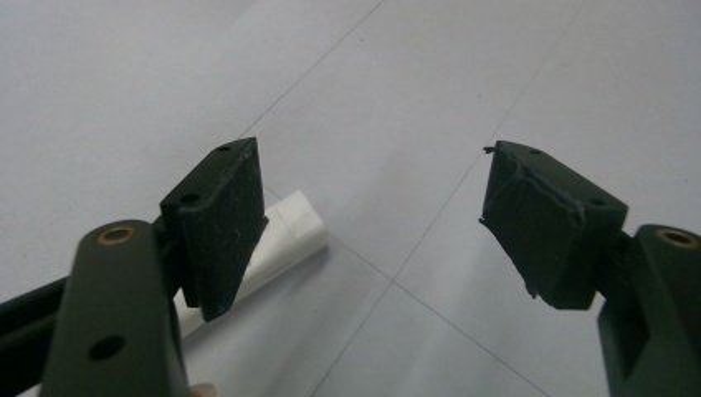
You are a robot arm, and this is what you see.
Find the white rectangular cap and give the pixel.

(x=285, y=237)

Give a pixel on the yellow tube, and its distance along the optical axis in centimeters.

I don't see a yellow tube.

